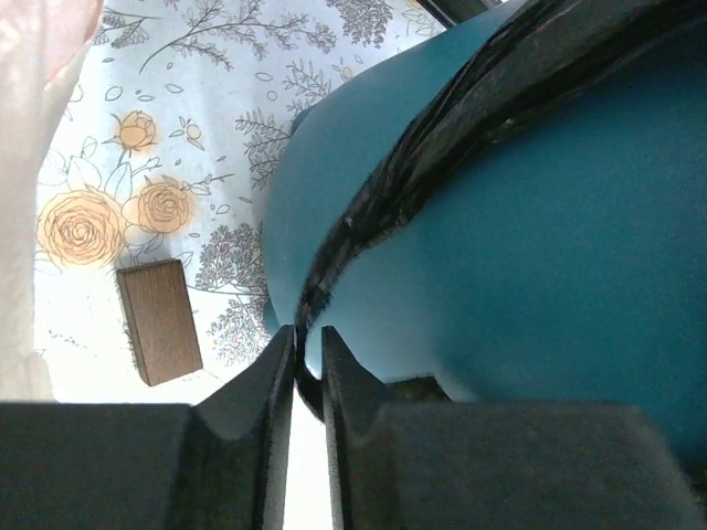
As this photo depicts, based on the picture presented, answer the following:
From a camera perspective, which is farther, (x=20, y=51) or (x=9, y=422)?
(x=20, y=51)

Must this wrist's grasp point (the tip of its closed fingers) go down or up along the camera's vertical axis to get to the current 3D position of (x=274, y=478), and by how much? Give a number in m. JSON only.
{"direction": "down", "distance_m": 0.019}

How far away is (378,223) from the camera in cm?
13.9

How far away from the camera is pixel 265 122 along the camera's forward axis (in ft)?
0.905

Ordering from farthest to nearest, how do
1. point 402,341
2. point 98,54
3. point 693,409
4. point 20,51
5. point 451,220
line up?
point 98,54
point 20,51
point 402,341
point 451,220
point 693,409

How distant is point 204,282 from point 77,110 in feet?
0.343

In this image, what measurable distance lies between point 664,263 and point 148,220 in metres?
0.218

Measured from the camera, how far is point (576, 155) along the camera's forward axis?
10.5 centimetres

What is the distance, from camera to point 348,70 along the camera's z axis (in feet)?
1.026

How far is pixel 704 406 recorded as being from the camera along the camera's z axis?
0.310 ft

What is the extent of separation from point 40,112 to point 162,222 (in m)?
0.073

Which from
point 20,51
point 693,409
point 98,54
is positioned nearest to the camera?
point 693,409

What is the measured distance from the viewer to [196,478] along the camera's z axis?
40 mm

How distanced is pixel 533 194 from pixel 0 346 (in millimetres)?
221

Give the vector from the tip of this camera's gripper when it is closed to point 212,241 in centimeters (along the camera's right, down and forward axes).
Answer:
(-6.5, -3.4, 11.1)

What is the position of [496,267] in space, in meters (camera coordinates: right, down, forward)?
(0.035, 0.001, 0.120)

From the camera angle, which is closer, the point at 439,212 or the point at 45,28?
the point at 439,212

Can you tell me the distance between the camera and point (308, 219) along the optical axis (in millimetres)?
213

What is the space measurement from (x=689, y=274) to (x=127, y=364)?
232 millimetres

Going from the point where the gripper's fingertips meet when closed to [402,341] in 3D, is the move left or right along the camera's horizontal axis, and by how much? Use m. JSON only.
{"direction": "right", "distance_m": 0.030}

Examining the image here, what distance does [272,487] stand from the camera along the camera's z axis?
0.084 metres

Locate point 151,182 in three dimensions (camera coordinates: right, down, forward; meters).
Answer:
(-0.103, -0.042, 0.235)

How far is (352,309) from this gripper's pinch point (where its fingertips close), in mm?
25

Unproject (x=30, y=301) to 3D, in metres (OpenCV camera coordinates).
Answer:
(-0.147, 0.017, 0.204)

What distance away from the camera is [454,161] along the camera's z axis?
0.122 meters

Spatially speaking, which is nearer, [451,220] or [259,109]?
[451,220]

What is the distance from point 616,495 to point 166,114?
253 millimetres
